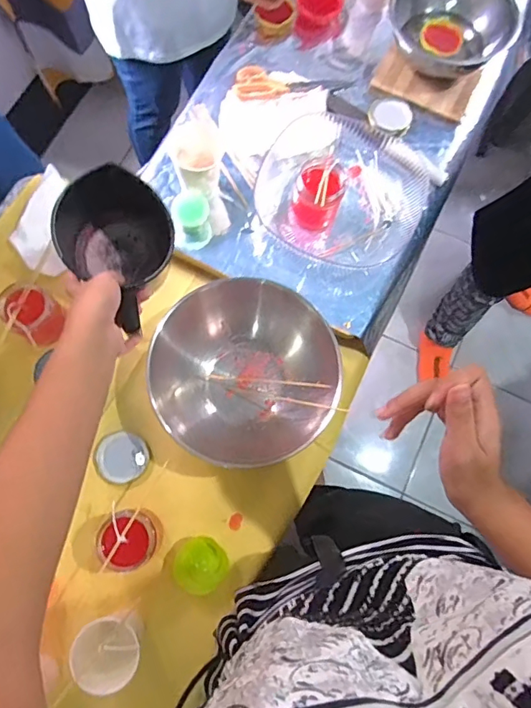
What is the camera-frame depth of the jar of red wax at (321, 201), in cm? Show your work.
Edges: (318, 163), (318, 232)
Real size parallel to the image plane ~ 9.8 cm
Apparent size = 232 - 163 = 69 px
Focal length ~ 490 px
Distance from the camera = focal length * real size / apparent size = 490 * 9.8 / 69 = 69.6 cm
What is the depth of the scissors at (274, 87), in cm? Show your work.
Edges: (232, 89), (353, 83)
Real size parallel to the image plane ~ 19.5 cm
Apparent size = sqrt((353 - 232)**2 + (89 - 83)**2) = 121 px
Distance from the camera = focal length * real size / apparent size = 490 * 19.5 / 121 = 79.0 cm
